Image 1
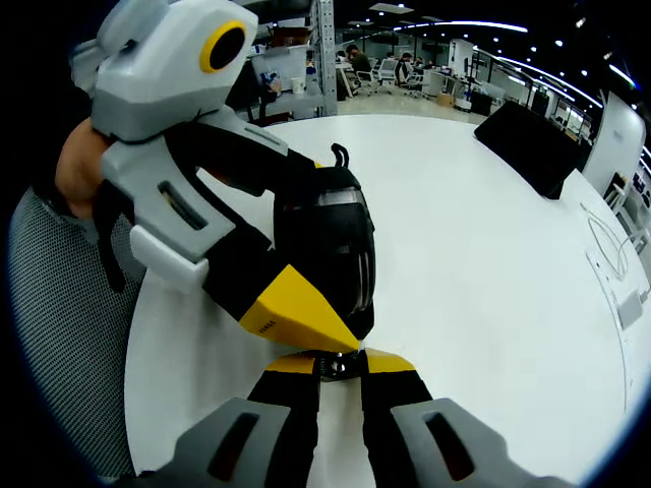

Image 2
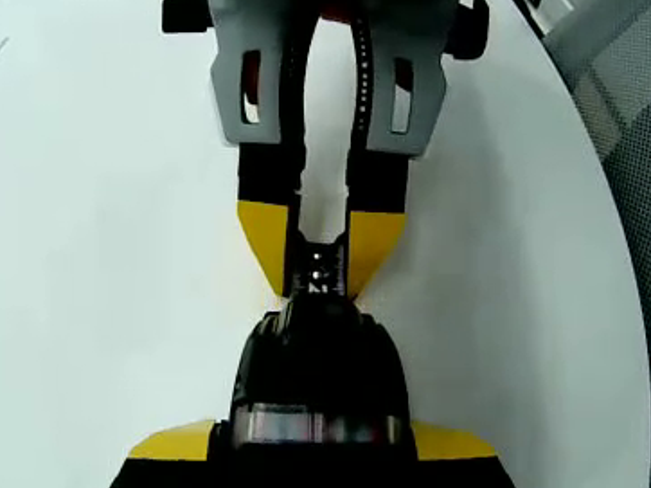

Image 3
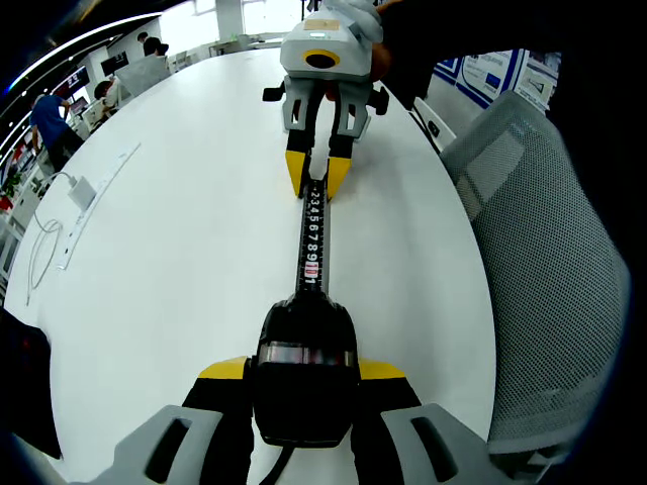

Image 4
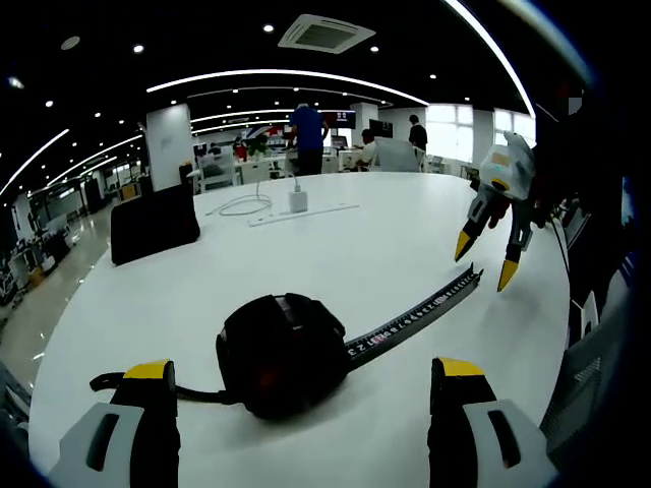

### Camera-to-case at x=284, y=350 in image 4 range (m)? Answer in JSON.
{"result_m": 0.106}

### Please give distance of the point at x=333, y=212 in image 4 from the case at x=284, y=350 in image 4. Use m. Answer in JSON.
{"result_m": 0.465}

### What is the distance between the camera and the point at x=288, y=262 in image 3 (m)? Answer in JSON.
{"result_m": 0.185}

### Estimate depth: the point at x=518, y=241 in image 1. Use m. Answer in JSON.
{"result_m": 0.173}

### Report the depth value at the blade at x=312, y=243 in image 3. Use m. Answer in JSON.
{"result_m": 0.185}

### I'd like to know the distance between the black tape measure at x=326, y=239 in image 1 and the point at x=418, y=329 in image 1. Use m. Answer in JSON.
{"result_m": 0.095}

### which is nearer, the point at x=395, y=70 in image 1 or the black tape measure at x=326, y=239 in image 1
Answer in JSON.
{"result": "black tape measure at x=326, y=239 in image 1"}

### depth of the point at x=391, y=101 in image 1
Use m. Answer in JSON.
{"result_m": 3.140}

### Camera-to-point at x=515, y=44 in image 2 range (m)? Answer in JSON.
{"result_m": 0.273}

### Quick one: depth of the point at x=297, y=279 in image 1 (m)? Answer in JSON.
{"result_m": 0.080}

